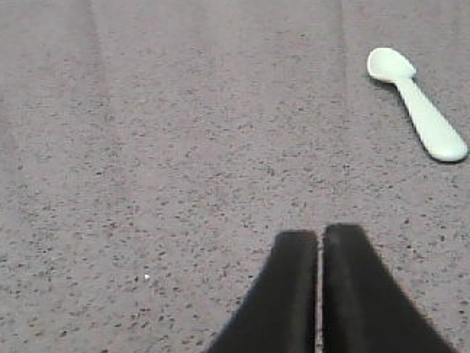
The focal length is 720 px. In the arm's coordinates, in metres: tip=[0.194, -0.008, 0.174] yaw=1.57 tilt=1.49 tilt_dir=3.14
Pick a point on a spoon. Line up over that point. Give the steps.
Spoon: at (418, 103)
Where the gripper would land: below the image
Error right in the image ≈ 0.072 m
Error up in the image ≈ 0.305 m
Image right, in the arm's axes = (cos(yaw), sin(yaw)) = (cos(1.57), sin(1.57)) = (0.001, 1.000)
Image up, in the arm's axes = (-sin(yaw), cos(yaw)) = (-1.000, 0.001)
Move = error right · image right + error up · image up = 0.072 · (0.001, 1.000) + 0.305 · (-1.000, 0.001) = (-0.305, 0.072) m
Goal = tip + move = (0.194, -0.008) + (-0.305, 0.072) = (-0.111, 0.064) m
Distance to move = √((-0.305)² + 0.072²) = 0.313 m
Already lined up (within 0.02 m)? 0.313 ≥ 0.02, so no
